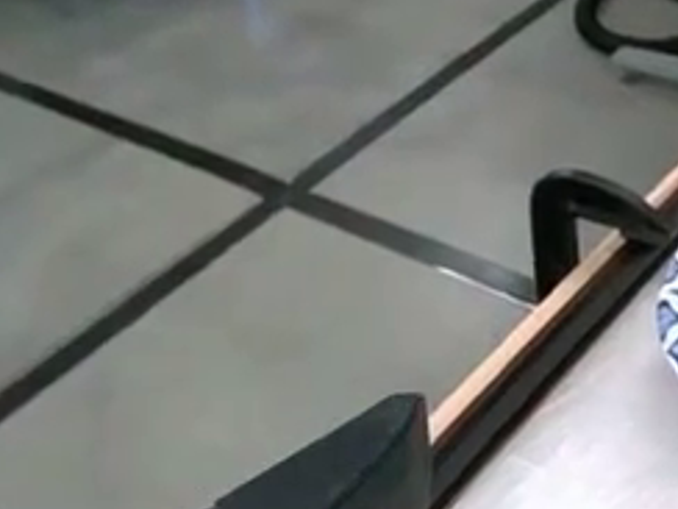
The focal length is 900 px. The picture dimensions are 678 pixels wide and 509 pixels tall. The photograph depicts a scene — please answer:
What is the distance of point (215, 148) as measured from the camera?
83.41 inches

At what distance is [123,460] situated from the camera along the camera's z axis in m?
1.469

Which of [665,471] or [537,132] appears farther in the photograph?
[537,132]

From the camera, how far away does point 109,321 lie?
5.712 feet

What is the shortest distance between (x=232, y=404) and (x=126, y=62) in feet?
4.380

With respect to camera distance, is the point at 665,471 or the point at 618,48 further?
the point at 618,48

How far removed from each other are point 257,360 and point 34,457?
1.174ft

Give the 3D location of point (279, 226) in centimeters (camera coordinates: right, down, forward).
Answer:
(-10.5, -5.3, 183.8)

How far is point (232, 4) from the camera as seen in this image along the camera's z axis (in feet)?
8.929

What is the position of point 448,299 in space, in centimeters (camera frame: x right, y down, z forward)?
(19.3, 7.7, 156.3)

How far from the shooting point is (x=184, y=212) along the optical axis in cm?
194.2

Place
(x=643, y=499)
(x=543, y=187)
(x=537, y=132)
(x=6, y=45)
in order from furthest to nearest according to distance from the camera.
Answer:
(x=6, y=45)
(x=537, y=132)
(x=543, y=187)
(x=643, y=499)

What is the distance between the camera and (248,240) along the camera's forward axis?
5.996 ft

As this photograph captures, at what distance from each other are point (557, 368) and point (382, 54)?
75.38 inches

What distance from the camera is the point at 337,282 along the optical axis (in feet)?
5.473

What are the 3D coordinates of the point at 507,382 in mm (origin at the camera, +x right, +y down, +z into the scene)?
(91, 69, 479)

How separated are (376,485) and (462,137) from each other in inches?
74.49

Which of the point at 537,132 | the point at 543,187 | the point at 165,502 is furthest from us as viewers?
the point at 537,132

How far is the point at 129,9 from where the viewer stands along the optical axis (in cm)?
283.2

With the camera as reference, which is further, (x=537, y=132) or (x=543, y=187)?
(x=537, y=132)

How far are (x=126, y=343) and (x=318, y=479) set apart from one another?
1639 millimetres

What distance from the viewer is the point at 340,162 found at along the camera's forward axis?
1.970 meters

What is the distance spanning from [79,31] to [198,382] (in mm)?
1544
